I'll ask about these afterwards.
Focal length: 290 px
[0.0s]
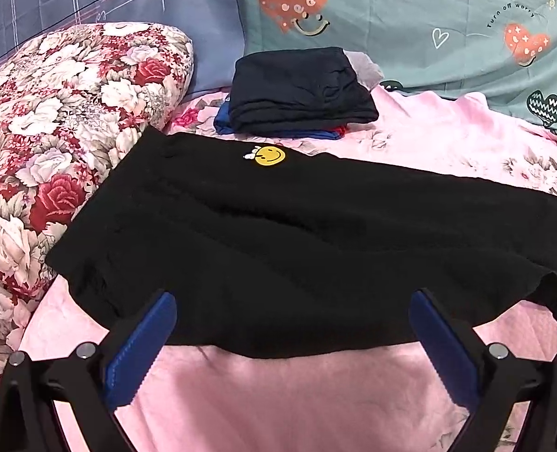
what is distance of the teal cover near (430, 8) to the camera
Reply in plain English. About 16.2in.
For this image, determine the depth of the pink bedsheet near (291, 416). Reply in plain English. About 6.7in from the camera.
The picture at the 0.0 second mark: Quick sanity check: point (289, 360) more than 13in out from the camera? No
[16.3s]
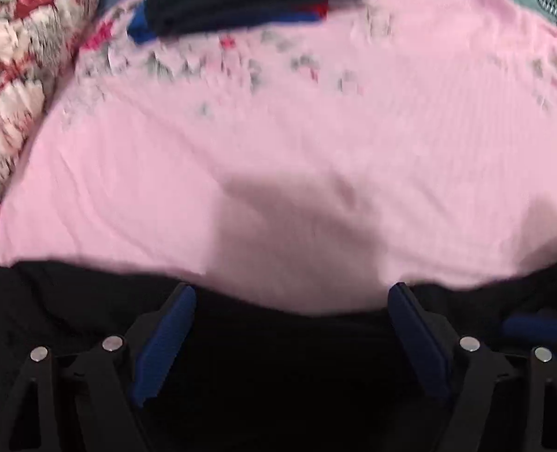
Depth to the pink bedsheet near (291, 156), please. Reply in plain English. Around 7.1in.
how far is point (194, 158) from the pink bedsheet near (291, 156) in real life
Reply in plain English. My estimate is 2.6in.
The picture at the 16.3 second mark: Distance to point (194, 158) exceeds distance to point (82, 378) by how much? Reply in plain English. 4.9in.
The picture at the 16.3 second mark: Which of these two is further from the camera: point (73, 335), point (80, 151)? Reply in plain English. Point (80, 151) is deeper.
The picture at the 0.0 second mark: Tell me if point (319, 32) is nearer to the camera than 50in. Yes
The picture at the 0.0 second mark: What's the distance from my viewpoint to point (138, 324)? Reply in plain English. Point (138, 324) sits about 3.3in away.
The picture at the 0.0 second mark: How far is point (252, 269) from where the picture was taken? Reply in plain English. About 9.5in from the camera.
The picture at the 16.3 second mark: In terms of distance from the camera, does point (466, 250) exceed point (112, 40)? No
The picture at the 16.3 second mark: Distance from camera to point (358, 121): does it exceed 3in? Yes
